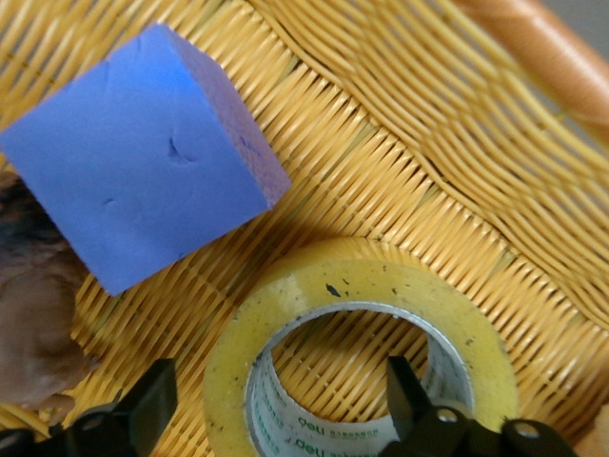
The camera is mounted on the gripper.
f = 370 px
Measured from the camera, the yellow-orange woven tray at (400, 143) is 16 centimetres away.
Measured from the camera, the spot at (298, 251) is 16 centimetres away.
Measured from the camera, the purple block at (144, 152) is 10 centimetres away.
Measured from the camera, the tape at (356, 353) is 18 centimetres away.
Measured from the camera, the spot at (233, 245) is 17 centimetres away.
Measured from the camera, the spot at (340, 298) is 12 centimetres away.
